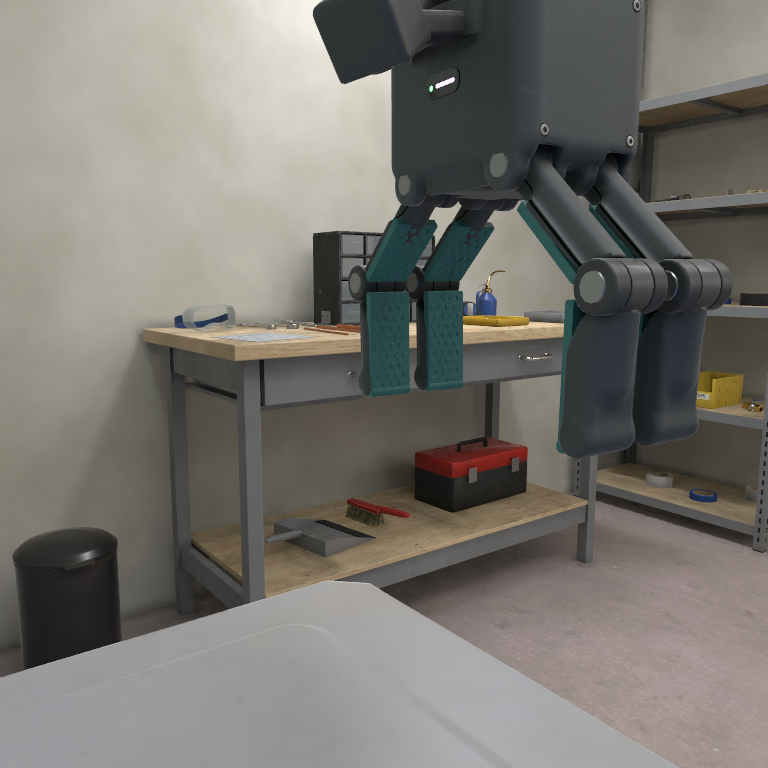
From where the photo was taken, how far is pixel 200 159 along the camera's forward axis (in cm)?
215.5

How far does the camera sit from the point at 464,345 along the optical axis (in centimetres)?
209.6

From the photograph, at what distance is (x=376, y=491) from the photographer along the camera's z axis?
2.728 m

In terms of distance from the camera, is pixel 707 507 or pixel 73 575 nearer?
pixel 73 575

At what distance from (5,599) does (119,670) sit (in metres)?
1.857

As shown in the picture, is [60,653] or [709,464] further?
[709,464]

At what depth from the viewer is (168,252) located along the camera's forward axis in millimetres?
2131

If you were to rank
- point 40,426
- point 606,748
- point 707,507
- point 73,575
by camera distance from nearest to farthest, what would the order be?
point 606,748 → point 73,575 → point 40,426 → point 707,507

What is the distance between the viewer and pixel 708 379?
3.084 meters

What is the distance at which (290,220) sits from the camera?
2.364m

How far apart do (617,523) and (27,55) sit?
2.726 metres

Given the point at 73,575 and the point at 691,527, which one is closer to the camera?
the point at 73,575

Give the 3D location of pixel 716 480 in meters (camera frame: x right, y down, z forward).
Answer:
(1.574, 0.457, 3.302)

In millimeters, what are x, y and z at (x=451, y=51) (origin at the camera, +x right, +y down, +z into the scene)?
(23, -112, 234)

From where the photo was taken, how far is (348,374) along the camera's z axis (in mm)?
1853

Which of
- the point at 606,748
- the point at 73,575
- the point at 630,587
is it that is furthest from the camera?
the point at 630,587

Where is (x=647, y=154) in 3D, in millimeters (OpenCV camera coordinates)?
(1296, -1129, 3433)

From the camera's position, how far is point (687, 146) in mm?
3274

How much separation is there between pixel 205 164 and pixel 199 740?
2063mm

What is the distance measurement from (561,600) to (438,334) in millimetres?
2191

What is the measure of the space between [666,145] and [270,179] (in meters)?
2.083

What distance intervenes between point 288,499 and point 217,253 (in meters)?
0.891

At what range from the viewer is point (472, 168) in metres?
0.236
